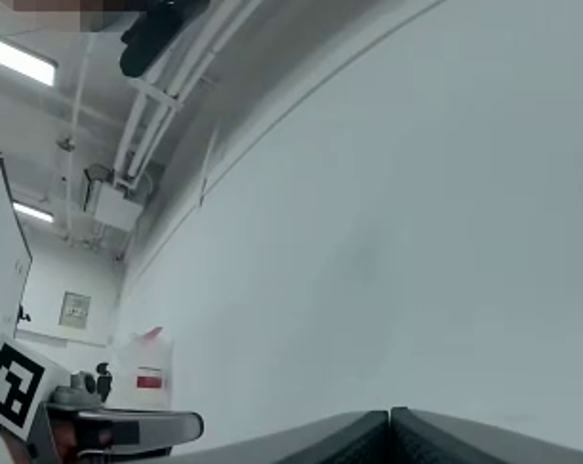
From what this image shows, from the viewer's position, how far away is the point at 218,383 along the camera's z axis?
3.002ft

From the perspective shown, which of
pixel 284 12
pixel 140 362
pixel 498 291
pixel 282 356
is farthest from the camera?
pixel 284 12

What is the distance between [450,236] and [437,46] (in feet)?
1.76

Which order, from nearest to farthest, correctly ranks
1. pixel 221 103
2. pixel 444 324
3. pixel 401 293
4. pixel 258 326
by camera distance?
pixel 444 324
pixel 401 293
pixel 258 326
pixel 221 103

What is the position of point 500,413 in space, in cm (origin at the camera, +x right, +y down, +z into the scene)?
(25.4, 23.5, 25.7)

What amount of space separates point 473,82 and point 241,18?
129.5 centimetres

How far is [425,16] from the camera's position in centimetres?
70.3

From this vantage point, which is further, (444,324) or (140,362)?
(140,362)

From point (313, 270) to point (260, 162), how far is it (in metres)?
0.66

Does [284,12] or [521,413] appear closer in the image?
[521,413]

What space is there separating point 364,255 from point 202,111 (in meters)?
2.56

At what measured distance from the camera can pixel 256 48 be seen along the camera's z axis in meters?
2.07

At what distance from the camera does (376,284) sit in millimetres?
510

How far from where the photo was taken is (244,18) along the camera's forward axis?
1330 millimetres

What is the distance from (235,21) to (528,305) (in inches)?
66.38

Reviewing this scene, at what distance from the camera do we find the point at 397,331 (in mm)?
436

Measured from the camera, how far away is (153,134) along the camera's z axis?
2146 millimetres

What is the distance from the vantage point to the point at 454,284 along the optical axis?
1.247ft

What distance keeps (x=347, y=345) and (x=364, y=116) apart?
22.60 inches

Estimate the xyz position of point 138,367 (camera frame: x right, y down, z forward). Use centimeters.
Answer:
(-76.6, 61.3, 130.4)

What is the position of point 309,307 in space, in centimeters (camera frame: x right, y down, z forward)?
(3.7, 17.0, 64.8)

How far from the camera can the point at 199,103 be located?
2668 mm

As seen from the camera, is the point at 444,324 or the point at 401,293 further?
the point at 401,293
